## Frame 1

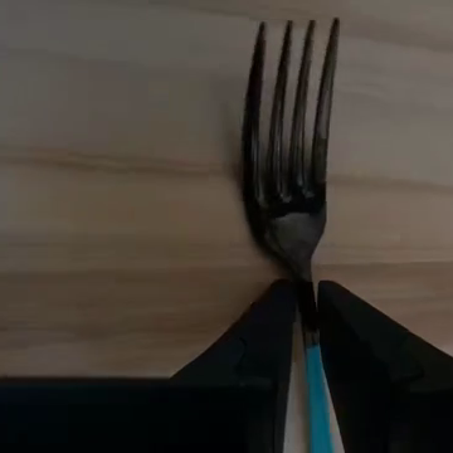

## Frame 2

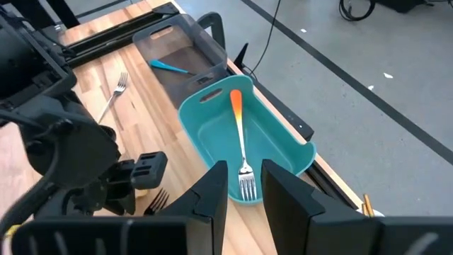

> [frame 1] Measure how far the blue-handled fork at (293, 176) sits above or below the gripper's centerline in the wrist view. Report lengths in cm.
Up: 3.5 centimetres
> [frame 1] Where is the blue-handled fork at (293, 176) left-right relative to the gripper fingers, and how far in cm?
Left: 0.5 centimetres
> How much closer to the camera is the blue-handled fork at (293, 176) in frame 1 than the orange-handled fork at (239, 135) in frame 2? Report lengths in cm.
31.0 centimetres
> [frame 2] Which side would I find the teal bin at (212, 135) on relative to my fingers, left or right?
Left
